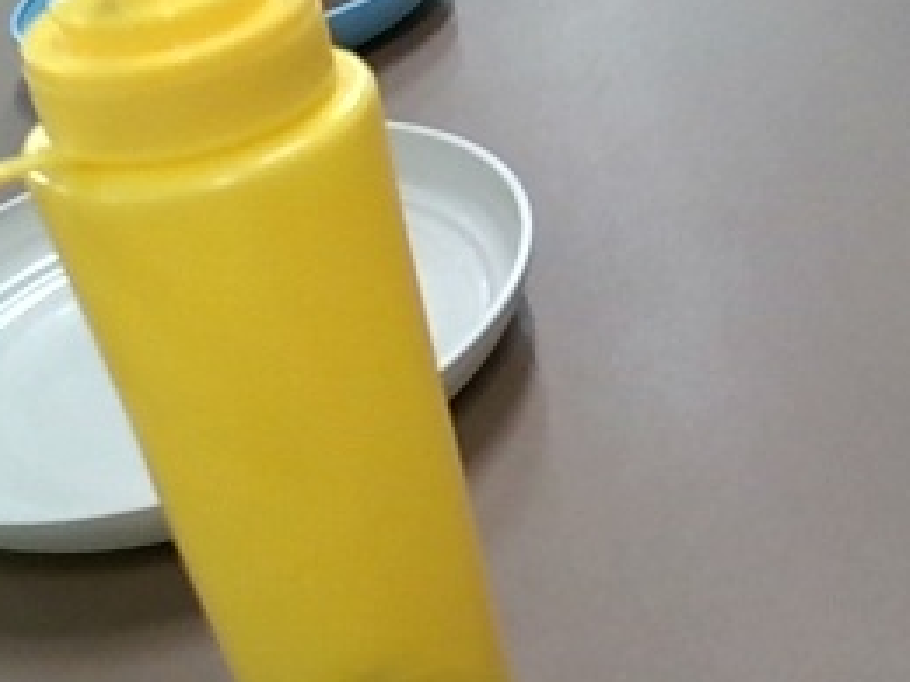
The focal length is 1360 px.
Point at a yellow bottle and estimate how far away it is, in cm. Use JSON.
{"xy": [211, 166], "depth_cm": 16.1}
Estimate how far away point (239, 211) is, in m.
0.163
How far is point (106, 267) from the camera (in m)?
0.169
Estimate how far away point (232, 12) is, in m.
0.159
